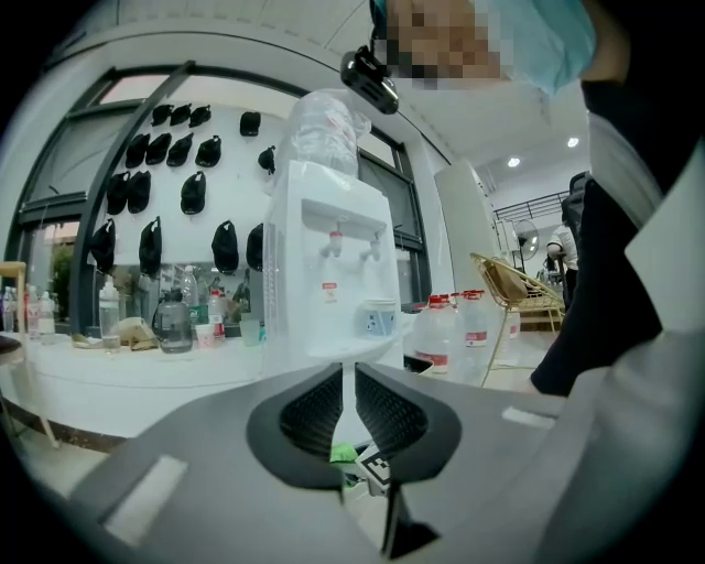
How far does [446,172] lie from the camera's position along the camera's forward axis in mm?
1460

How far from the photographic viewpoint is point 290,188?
0.275 metres

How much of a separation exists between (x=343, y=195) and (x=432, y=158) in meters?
2.277

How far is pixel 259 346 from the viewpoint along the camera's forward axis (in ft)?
1.868

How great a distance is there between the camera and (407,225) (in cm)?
163.4

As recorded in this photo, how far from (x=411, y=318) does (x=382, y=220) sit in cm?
71.6

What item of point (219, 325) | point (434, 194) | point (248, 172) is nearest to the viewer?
point (219, 325)

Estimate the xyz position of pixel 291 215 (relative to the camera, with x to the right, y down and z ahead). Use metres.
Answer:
(-0.108, -0.117, 0.273)

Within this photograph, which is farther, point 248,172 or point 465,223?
point 465,223

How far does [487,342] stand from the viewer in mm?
873

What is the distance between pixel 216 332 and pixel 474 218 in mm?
1999

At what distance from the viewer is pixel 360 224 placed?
39.8 centimetres

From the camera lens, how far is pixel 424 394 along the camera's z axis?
6.0 centimetres

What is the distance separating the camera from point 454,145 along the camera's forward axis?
2.117 meters

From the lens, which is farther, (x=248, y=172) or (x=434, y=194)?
(x=434, y=194)

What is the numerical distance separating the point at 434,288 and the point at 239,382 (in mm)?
1732

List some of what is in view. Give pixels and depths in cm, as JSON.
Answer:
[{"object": "dispenser", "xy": [332, 266], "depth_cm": 35.1}]

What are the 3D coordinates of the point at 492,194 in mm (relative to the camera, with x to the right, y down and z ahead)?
(4243, -2624, 3767)
